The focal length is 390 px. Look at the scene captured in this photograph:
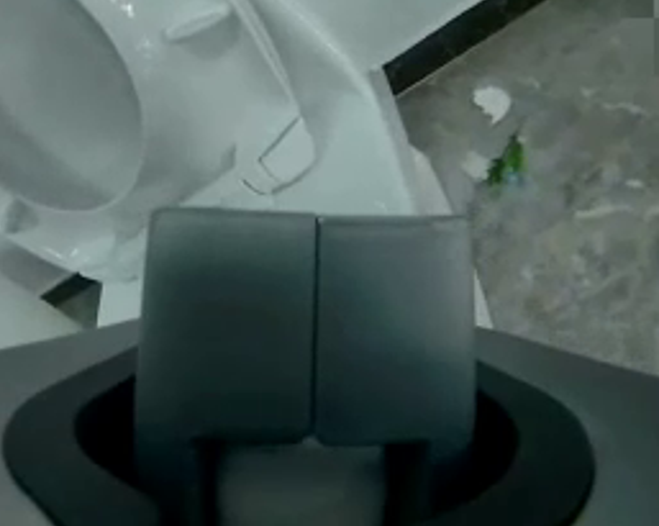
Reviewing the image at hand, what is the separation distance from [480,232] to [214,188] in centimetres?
44.9

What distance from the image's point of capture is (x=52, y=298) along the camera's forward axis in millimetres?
1314

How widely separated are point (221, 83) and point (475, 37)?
2.152ft

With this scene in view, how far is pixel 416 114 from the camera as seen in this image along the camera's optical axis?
72.4 centimetres

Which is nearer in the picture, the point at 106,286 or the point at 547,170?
the point at 106,286

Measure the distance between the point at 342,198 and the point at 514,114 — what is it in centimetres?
50.4

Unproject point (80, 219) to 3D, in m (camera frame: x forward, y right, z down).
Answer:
(0.342, -0.242, -0.029)

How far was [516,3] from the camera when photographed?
61.2cm

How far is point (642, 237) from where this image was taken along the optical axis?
1.566 ft

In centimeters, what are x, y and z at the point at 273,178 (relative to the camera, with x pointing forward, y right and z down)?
(29.1, -4.3, -6.3)

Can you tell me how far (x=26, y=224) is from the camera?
1.121 feet

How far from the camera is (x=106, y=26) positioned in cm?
18.3

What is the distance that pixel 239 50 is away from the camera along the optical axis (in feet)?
0.719

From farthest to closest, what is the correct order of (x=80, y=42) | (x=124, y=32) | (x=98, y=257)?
(x=98, y=257) → (x=80, y=42) → (x=124, y=32)

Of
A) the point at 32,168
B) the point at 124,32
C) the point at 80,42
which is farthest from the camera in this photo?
the point at 32,168

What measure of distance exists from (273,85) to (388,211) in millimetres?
116

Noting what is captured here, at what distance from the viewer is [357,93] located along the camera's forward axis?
29.9cm

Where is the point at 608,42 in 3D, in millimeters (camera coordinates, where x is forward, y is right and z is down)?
(535, 516, -348)

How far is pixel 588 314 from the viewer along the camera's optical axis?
0.504 m

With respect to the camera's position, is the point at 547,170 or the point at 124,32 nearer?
the point at 124,32

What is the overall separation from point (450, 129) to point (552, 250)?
286 mm

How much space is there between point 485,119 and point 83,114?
24.92 inches
